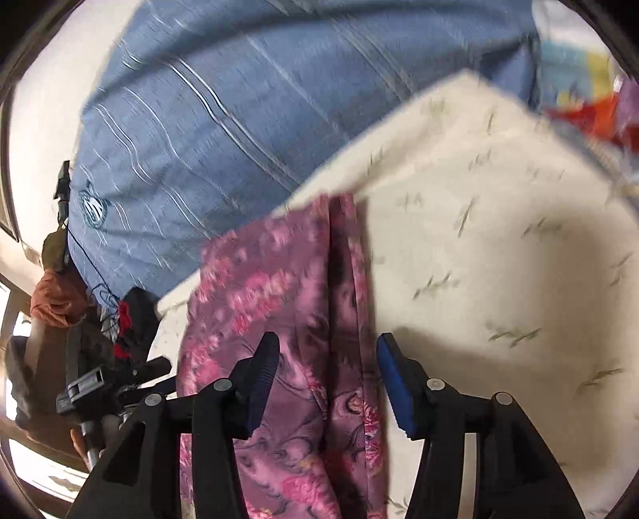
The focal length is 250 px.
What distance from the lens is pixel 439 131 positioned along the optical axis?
159 millimetres

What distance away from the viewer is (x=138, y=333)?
0.460 metres

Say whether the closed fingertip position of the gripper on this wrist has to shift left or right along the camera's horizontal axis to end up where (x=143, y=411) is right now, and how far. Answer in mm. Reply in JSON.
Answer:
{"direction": "left", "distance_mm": 60}

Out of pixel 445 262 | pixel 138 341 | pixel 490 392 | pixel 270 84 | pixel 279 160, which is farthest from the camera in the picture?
pixel 138 341

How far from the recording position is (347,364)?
0.123m

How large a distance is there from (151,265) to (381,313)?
1.519ft

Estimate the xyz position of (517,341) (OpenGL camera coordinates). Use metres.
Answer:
(0.084, -0.030, -0.078)

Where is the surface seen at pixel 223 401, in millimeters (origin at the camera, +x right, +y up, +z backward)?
(-32, -41, -67)

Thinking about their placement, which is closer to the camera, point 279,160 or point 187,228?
point 279,160

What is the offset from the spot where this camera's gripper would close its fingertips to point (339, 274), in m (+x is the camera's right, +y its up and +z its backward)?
(0.010, 0.036, -0.025)

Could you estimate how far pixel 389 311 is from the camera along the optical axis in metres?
0.132

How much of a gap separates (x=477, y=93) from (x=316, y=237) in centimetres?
18.4

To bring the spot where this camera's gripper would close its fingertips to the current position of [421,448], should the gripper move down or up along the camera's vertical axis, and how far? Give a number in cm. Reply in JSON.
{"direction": "down", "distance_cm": 4.0}

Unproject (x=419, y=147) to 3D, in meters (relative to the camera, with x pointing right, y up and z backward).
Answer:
(0.080, 0.103, -0.173)

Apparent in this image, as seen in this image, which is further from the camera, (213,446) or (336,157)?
(336,157)

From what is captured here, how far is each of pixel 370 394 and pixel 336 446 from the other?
0.033 metres

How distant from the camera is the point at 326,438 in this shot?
0.106 m

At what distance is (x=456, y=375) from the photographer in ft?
0.300

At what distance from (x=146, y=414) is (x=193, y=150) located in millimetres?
278

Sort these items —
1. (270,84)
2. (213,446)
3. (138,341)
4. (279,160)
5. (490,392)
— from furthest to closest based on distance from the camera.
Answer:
(138,341)
(279,160)
(270,84)
(490,392)
(213,446)

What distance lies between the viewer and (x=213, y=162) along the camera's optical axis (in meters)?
0.243

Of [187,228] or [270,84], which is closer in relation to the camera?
[270,84]

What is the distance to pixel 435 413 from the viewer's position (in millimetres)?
62

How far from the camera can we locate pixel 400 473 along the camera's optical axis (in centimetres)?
7.8

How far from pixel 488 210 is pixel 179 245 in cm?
40.4

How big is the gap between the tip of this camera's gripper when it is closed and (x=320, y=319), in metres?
0.012

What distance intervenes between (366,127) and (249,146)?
0.394 ft
